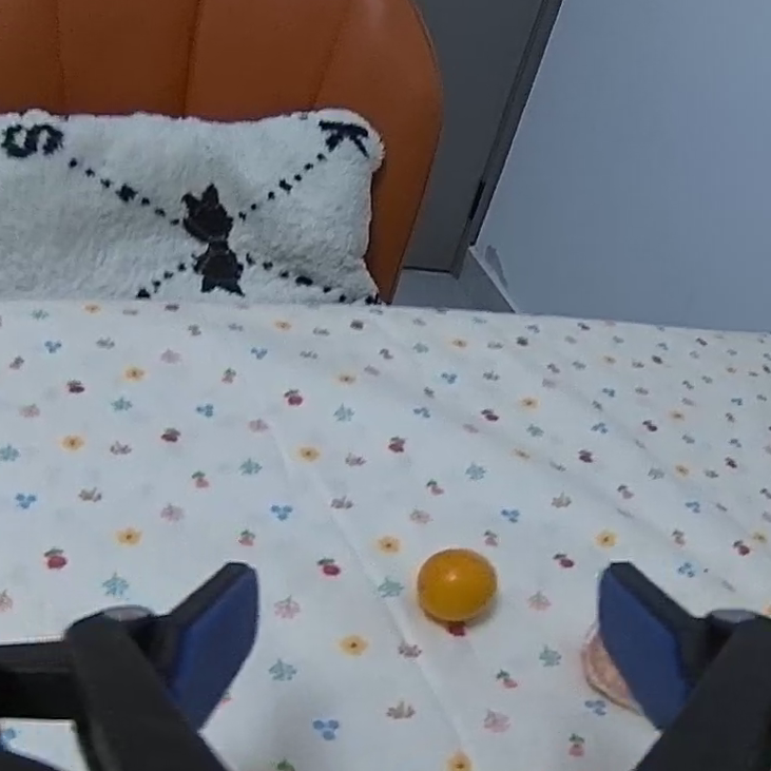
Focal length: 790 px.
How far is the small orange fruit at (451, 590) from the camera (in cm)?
25.7
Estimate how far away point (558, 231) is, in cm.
170.5
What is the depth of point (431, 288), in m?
1.993
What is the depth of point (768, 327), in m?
1.167
